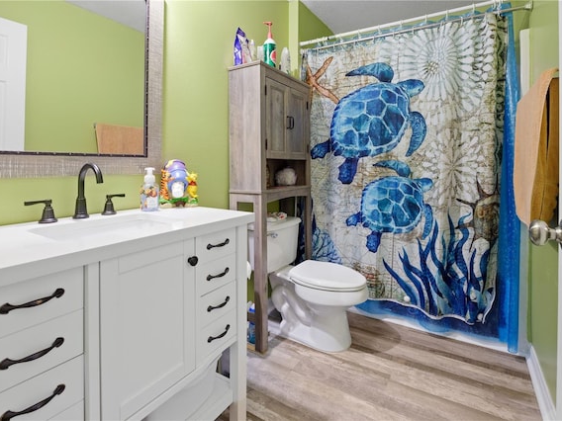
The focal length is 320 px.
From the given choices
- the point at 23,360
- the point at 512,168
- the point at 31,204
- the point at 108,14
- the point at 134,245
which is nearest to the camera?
the point at 23,360

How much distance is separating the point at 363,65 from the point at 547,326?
6.01 feet

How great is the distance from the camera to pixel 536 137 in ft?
3.80

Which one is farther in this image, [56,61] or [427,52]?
[427,52]

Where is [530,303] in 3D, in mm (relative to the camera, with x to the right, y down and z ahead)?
(1439, 538, 1806)

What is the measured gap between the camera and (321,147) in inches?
94.1

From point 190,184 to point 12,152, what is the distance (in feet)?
2.24

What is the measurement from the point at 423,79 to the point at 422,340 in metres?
1.68

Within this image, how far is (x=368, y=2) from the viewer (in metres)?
2.45

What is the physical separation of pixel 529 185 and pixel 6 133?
1.86 metres

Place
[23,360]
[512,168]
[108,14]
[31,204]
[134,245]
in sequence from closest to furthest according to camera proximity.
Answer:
1. [23,360]
2. [134,245]
3. [31,204]
4. [108,14]
5. [512,168]

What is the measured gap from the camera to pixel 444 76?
1964 millimetres

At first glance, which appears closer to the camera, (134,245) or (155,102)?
(134,245)

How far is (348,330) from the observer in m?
2.02

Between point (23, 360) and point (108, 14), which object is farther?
point (108, 14)

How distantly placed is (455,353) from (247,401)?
1.28m

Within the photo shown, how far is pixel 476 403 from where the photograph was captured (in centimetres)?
148

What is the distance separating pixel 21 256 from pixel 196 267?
1.58 feet

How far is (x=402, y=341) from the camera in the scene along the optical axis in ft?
6.67

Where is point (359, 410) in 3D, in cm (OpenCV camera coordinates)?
(36, 91, 144)

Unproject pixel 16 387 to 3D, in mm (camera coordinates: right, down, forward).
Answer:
(-542, 364, 663)

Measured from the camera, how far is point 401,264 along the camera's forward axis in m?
2.18

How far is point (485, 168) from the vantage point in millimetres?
1875
